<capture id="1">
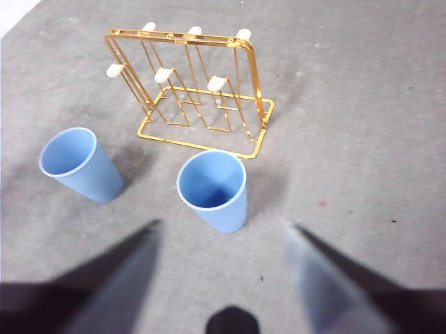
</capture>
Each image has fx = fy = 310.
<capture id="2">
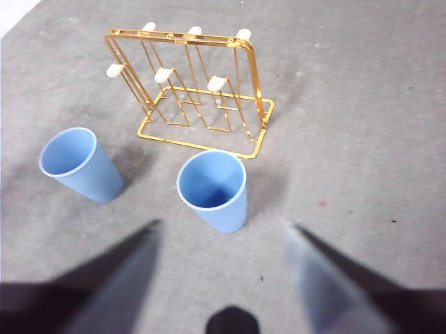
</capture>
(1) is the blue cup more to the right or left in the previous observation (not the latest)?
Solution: left
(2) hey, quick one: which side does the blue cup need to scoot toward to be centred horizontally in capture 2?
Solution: right
